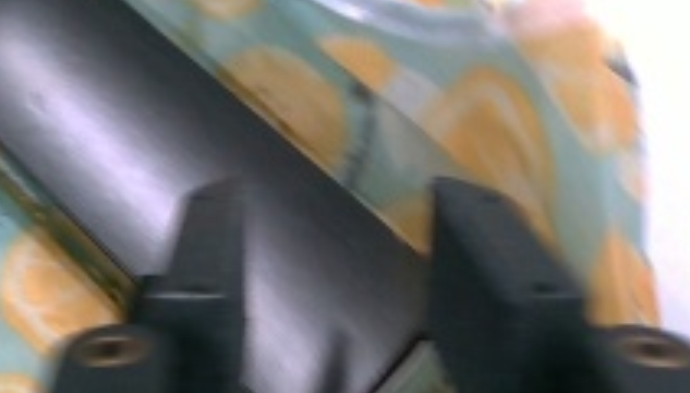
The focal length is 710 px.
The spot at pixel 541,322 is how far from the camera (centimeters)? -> The camera is 7.6 cm from the spot at pixel 541,322.
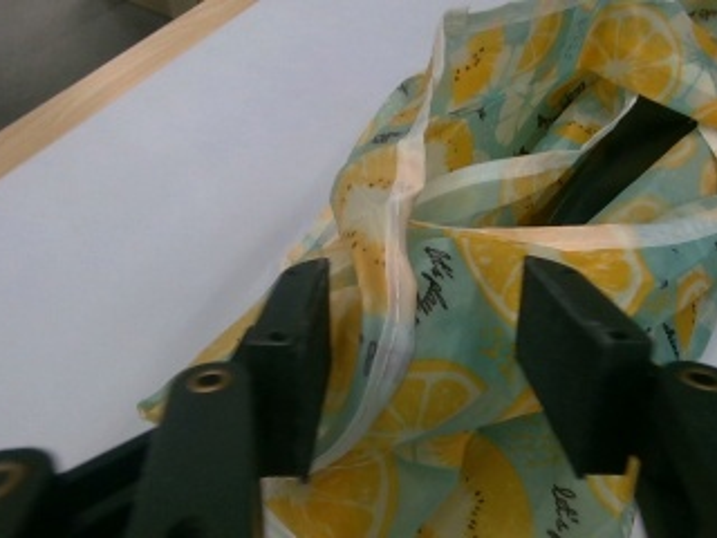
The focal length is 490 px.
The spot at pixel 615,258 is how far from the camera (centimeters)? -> The camera is 14.0 cm from the spot at pixel 615,258.
